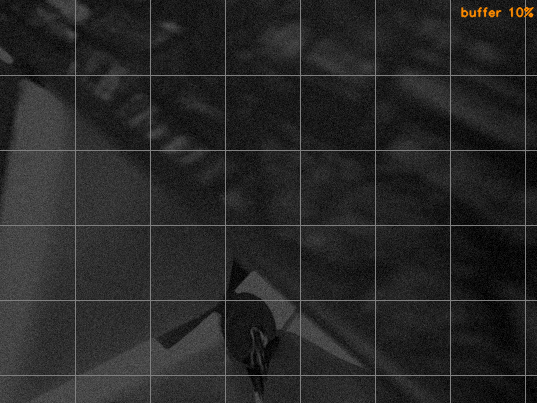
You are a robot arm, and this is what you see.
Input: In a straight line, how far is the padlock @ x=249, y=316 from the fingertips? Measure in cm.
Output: Straight-line range from the fingertips to the padlock @ x=249, y=316: 1.3 centimetres.
